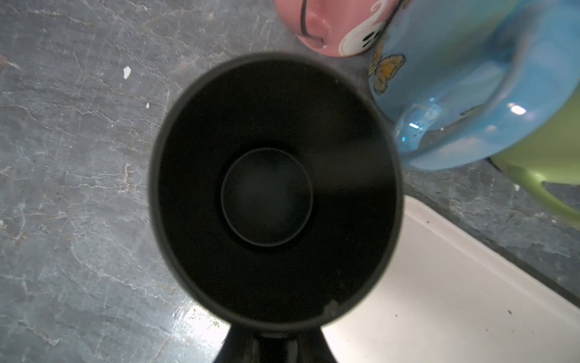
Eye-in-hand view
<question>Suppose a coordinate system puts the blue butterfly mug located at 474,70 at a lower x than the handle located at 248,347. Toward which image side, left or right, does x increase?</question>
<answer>left</answer>
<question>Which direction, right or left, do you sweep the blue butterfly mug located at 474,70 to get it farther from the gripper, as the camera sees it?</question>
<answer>right</answer>
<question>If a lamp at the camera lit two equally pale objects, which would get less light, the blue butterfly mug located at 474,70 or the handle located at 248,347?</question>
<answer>the blue butterfly mug</answer>
